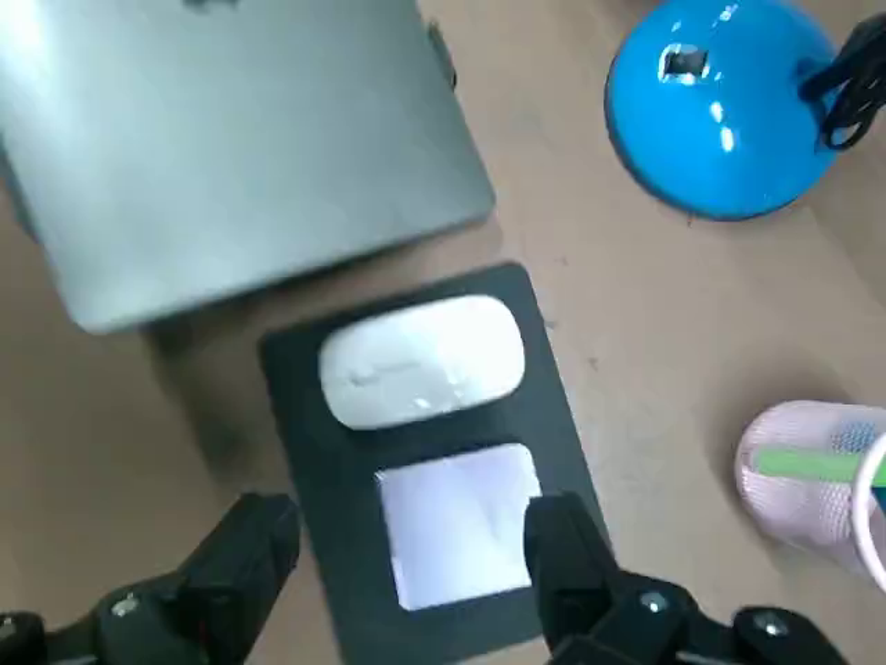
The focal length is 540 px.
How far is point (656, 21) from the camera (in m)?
0.312
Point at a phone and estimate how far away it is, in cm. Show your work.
Location: (465, 521)
Edge pixels: (451, 456), (479, 597)
Size in the image = sqrt((479 - 451)**2 + (597 - 456)**2) = 144 px
Physical size ~ 7.6 cm
Depth = focal length * physical size / size in the image = 540 * 7.6 / 144 = 28.5 cm
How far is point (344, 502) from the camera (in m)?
0.303
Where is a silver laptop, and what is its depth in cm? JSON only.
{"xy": [236, 137], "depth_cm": 25.5}
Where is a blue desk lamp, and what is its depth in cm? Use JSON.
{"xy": [720, 103], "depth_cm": 31.3}
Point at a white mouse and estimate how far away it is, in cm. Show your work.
Location: (422, 359)
Edge pixels: (321, 387), (521, 337)
Size in the image = sqrt((521 - 321)**2 + (387 - 337)**2) = 206 px
Physical size ~ 11.2 cm
Depth = focal length * physical size / size in the image = 540 * 11.2 / 206 = 29.4 cm
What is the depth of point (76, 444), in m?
0.308
